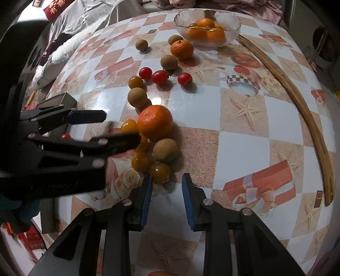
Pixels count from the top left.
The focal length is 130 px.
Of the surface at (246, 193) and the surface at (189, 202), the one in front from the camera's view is the surface at (189, 202).
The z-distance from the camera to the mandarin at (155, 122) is 12.3 centimetres.
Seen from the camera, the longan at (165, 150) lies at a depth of 12.2 centimetres.
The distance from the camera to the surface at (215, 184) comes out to 12.5 centimetres.
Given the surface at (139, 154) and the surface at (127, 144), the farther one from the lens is the surface at (139, 154).
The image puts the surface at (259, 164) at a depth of 12.1 centimetres.
